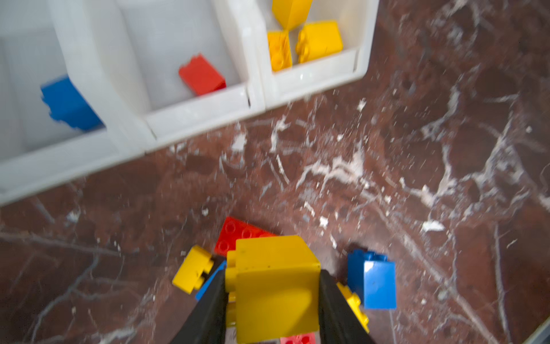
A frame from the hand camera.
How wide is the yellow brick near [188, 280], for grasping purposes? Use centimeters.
~2.0 centimeters
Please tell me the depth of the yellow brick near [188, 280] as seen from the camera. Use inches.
~7.0 inches
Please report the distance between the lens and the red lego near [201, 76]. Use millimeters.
~203 millimeters
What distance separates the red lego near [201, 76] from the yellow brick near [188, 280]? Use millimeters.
~187 millimeters
